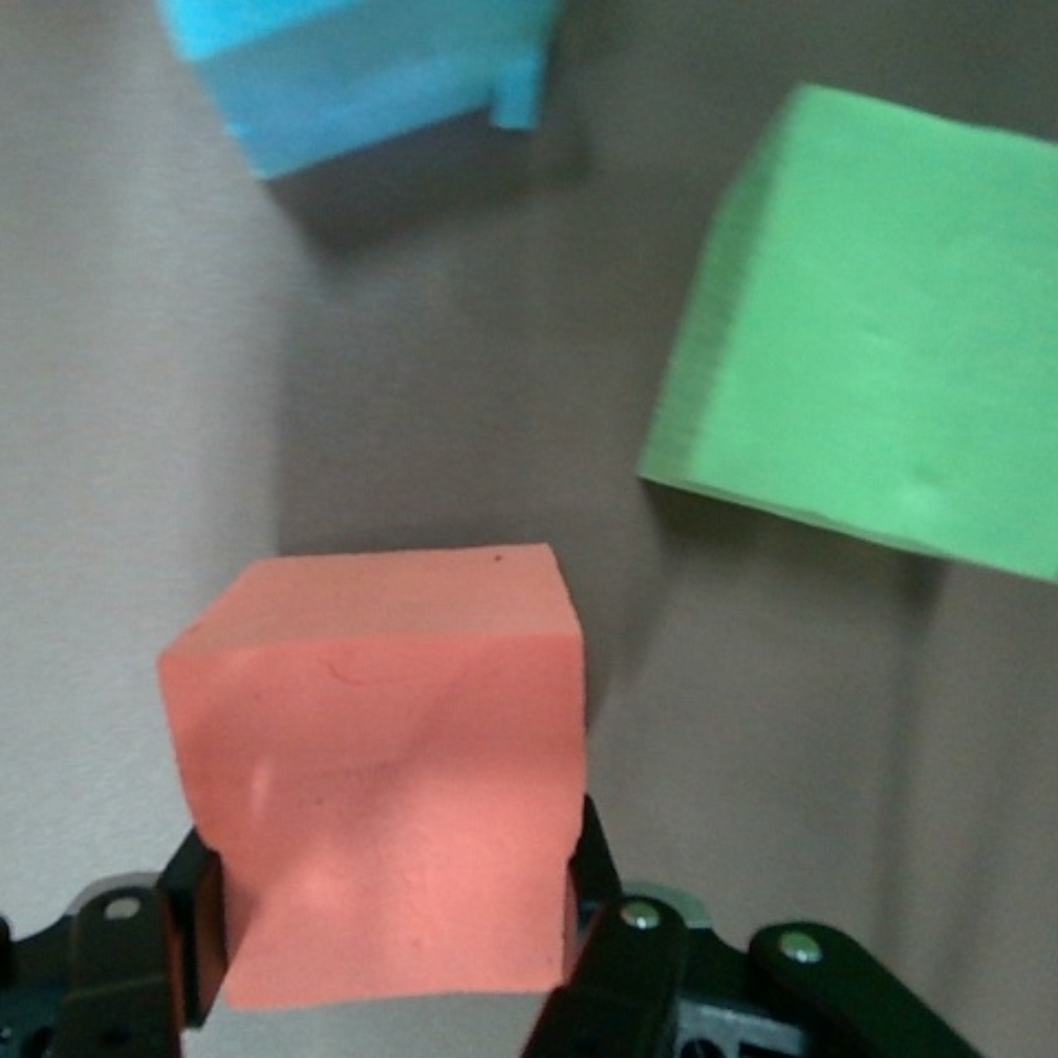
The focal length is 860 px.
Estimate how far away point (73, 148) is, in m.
0.17
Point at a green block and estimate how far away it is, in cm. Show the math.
Location: (918, 329)
Edge pixels: (859, 534), (971, 126)
Span in pixels = √((971 - 859)² + (534 - 126)²) = 423 px
Actual span ≈ 5.9 cm
Distance = focal length × actual span / span in pixels = 860 × 5.9 / 423 = 12.0 cm
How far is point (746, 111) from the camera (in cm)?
17.7
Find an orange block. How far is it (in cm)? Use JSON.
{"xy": [378, 721], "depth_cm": 12.1}
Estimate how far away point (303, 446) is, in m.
0.18
